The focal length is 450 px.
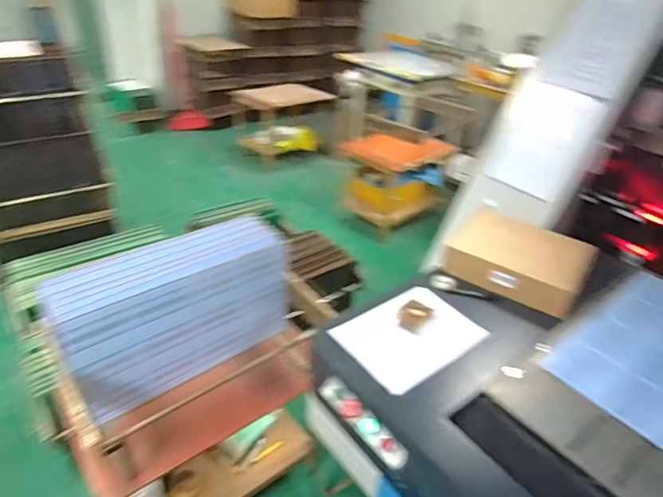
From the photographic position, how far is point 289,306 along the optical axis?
1.351m

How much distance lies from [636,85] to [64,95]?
203.8 cm

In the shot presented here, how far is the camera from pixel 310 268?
210.5cm

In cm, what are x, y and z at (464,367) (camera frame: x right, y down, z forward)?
(27.0, 24.2, 92.0)

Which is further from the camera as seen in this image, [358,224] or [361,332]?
[358,224]

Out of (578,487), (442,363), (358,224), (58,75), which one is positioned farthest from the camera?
(358,224)

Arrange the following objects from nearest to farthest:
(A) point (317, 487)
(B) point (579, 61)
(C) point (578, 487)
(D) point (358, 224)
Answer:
(C) point (578, 487), (B) point (579, 61), (A) point (317, 487), (D) point (358, 224)

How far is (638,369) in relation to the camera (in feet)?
3.147

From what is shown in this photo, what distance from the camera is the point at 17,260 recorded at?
2.045 metres

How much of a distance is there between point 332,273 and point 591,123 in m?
1.252

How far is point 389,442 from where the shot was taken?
0.892 metres

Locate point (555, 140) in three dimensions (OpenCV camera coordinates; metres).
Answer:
(0.635, -0.307, 1.286)

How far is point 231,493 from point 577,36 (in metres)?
1.709

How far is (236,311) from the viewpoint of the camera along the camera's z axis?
4.267 feet

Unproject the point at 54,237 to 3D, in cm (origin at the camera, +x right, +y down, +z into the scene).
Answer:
(-133.7, -5.2, 218.5)

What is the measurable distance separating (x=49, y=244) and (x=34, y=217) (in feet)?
0.559

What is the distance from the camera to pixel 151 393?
1.167m

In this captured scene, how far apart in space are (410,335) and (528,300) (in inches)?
13.53

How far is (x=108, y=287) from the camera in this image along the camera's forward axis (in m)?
1.157

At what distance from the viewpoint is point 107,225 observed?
7.758 feet

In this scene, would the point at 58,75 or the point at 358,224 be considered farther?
the point at 358,224

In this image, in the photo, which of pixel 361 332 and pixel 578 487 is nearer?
pixel 578 487

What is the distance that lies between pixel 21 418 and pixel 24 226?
86.1 cm
